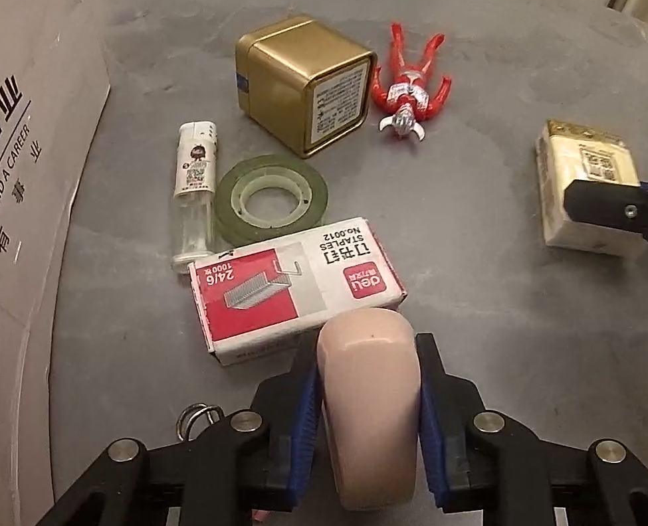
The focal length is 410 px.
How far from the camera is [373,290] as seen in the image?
0.464 ft

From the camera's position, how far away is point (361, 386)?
9.2 centimetres

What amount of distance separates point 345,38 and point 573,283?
0.160 meters

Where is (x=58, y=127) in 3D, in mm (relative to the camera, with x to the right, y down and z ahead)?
(-120, -57, 147)

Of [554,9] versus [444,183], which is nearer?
[444,183]

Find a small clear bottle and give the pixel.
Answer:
(194, 187)

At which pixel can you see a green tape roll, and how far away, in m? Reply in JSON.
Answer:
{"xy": [270, 200], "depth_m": 0.179}

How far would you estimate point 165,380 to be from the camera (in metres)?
0.135

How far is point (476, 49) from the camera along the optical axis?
270 mm

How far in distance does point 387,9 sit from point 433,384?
317mm

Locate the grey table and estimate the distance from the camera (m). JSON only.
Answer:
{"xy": [500, 68], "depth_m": 0.259}

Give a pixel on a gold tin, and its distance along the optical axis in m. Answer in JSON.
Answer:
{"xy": [307, 91], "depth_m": 0.159}

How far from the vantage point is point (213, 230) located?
16.3 cm

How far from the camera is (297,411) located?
86mm

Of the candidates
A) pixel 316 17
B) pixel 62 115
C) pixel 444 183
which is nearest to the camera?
pixel 62 115

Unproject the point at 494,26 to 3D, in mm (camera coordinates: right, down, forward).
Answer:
(149, -213, 300)

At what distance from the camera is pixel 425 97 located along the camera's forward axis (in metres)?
0.203

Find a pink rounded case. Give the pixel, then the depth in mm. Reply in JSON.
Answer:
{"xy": [371, 426], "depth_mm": 93}

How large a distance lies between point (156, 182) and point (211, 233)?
1.82 inches

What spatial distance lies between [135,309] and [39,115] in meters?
0.089

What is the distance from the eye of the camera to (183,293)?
0.153 m

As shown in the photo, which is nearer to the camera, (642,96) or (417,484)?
(417,484)

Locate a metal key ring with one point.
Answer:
[197,414]
